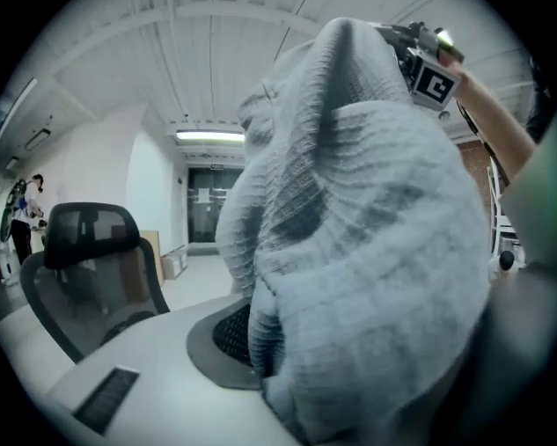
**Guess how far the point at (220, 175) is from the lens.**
399 centimetres.

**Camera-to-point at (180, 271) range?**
225 centimetres.

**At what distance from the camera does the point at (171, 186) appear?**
253 centimetres.

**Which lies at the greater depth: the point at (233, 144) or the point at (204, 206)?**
The point at (204, 206).

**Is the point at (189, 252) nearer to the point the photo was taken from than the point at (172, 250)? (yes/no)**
No.

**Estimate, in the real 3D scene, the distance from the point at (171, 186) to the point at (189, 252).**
192 centimetres.

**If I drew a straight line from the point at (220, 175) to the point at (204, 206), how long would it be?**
112 centimetres.

